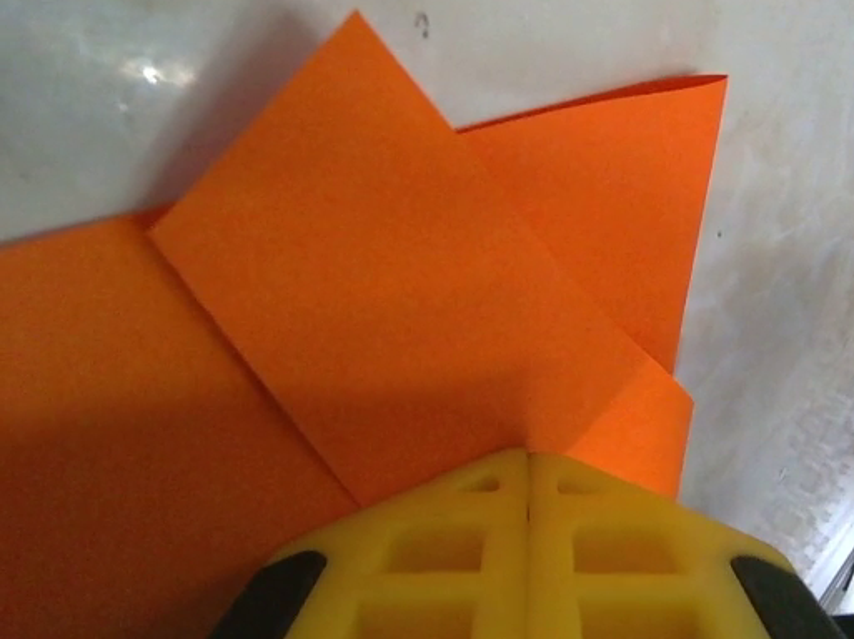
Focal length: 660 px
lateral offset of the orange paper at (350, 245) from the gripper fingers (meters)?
Around 0.016 m left.
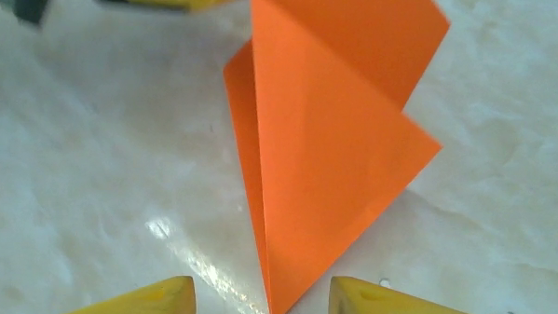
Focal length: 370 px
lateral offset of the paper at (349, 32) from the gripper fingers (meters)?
Around 0.041 m right.
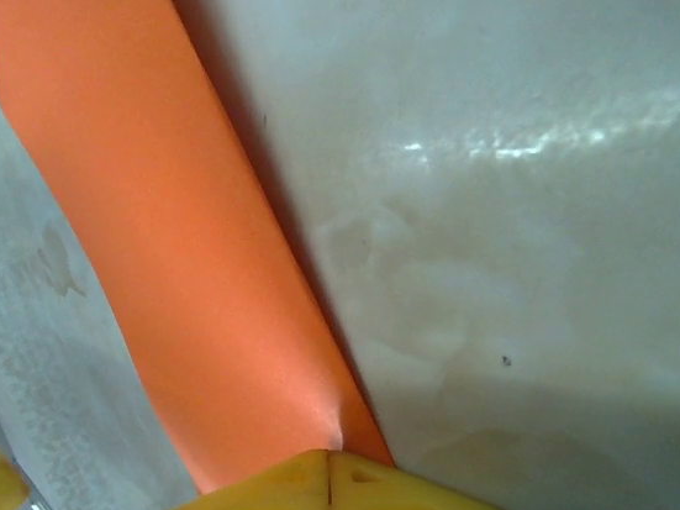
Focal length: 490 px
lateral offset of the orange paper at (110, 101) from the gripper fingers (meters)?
Around 0.046 m left.
